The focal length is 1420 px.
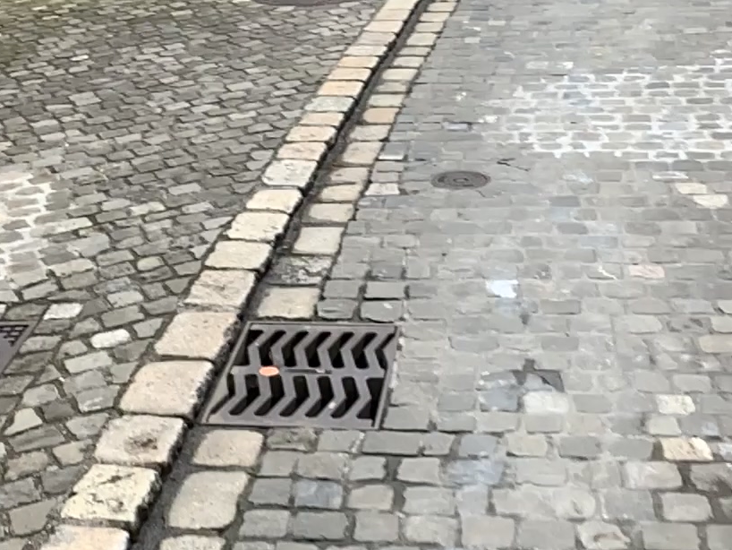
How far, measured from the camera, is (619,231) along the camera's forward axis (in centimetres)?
389

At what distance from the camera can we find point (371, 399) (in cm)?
305

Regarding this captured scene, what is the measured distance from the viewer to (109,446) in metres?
2.80

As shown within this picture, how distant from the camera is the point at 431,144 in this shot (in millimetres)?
4580

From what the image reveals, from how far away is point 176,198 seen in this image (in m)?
4.17

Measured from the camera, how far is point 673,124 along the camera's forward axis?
4714 mm

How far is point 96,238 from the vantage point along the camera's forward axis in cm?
391

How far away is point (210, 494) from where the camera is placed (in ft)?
8.89

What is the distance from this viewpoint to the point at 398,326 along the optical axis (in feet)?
11.1

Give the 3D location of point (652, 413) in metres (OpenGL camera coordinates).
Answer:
(0.59, -0.29, -2.96)
